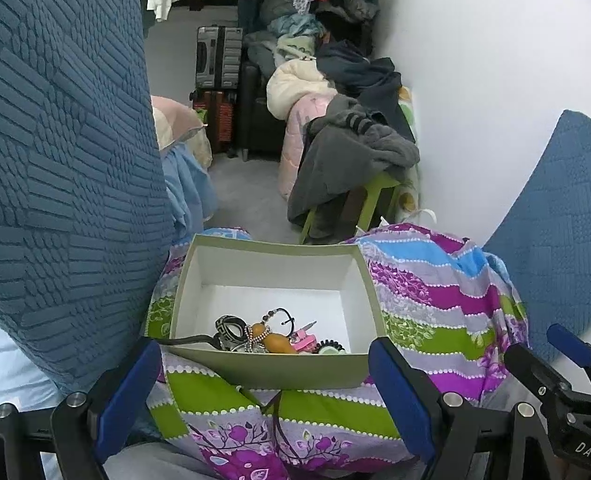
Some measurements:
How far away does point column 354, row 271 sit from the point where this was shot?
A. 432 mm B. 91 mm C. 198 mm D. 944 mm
A. 432 mm

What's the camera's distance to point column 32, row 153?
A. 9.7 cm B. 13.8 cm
B. 13.8 cm

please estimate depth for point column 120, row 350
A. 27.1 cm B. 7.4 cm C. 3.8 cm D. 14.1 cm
A. 27.1 cm

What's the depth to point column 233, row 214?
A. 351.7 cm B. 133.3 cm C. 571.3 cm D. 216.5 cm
B. 133.3 cm

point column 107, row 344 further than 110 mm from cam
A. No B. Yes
B. Yes

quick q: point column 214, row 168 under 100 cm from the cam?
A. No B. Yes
A. No

